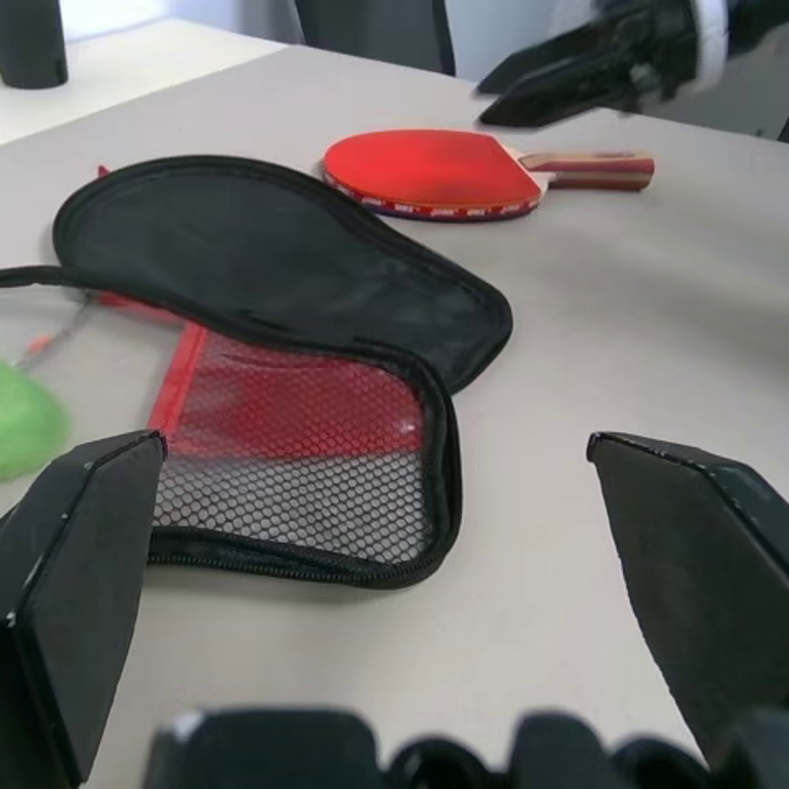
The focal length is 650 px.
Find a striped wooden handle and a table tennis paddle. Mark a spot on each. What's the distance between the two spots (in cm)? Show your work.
Striped wooden handle: pixel (625, 171), depth ~ 47.9 cm
Table tennis paddle: pixel (387, 181), depth ~ 45.1 cm
Offset in the image plane ~ 18.4 cm
Depth offset = 47.9 - 45.1 = 2.8 cm
Total distance = sqrt(offset in the image plane**2 + depth offset**2) = sqrt(18.4**2 + 2.8**2) = 18.6 cm
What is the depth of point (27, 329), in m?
0.292
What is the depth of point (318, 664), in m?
0.187
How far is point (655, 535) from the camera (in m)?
0.084
